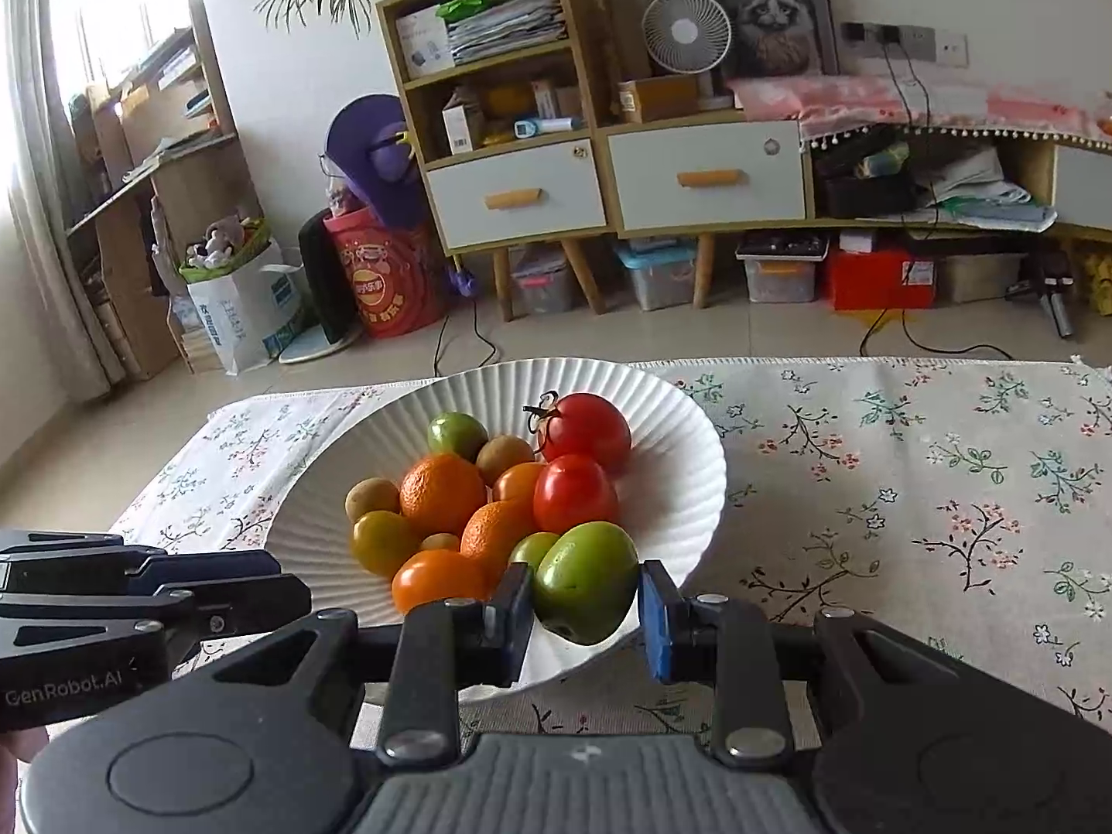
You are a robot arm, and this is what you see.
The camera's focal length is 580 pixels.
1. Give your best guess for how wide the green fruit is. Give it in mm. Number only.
23
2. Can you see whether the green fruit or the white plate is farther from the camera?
white plate
